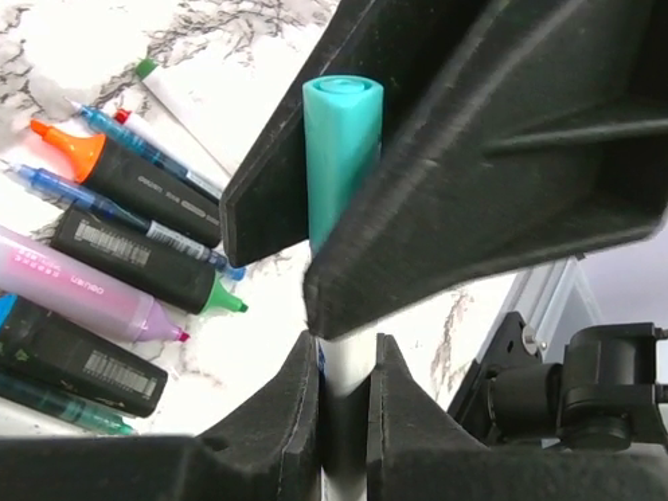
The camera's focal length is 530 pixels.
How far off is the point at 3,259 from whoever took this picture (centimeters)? About 21.6 cm.
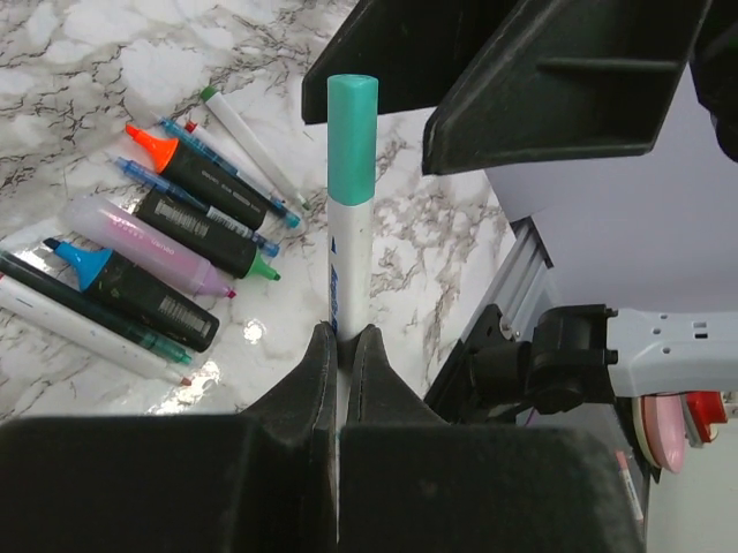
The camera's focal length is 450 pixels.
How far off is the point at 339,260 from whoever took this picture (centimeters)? About 12.5 cm.
